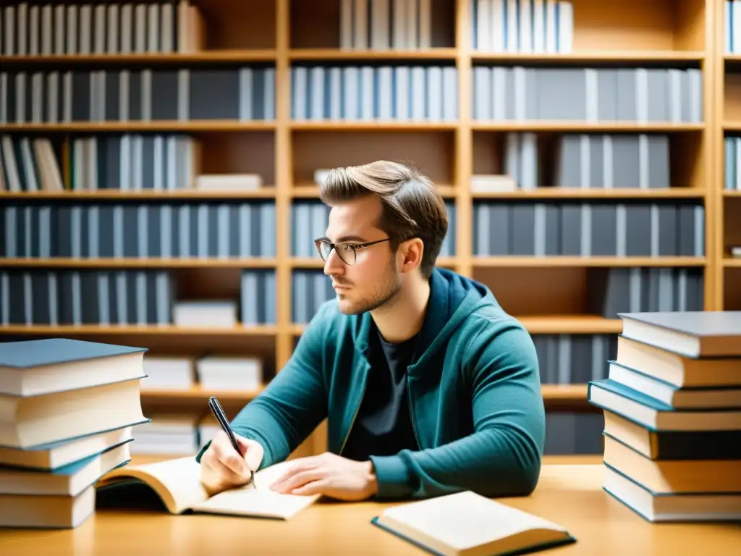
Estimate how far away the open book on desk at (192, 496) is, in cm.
101.1
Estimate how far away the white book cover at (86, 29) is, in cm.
291.6
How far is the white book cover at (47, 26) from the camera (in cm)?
292.4
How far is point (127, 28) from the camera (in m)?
2.902
